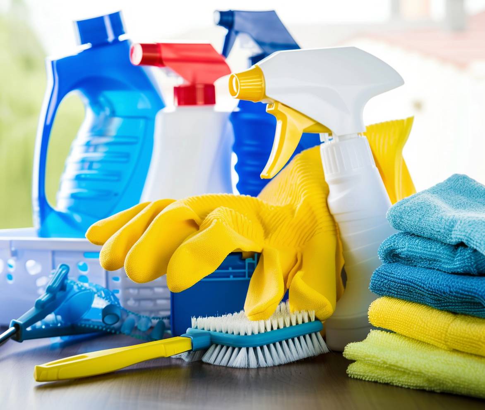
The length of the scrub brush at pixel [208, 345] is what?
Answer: 237 millimeters
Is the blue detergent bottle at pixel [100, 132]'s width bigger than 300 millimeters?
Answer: No
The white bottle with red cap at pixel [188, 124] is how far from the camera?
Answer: 897 millimeters
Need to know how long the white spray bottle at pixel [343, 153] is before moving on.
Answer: 252 millimeters
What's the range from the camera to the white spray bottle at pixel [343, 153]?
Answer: 767 millimeters
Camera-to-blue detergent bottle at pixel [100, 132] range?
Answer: 947 millimeters
